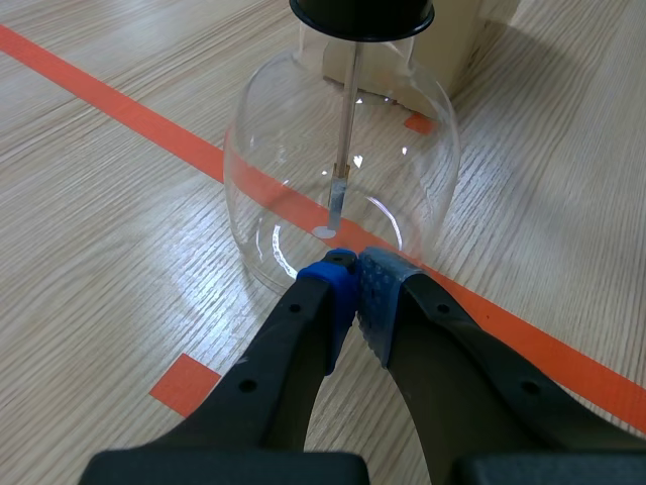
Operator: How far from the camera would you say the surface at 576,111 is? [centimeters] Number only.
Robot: 29
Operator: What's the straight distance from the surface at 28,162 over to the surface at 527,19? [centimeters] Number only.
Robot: 42
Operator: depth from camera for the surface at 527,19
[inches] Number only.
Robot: 15
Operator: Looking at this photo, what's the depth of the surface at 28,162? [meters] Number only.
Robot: 0.22
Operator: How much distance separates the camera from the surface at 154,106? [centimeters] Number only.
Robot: 26
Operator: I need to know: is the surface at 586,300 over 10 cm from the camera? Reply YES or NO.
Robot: YES
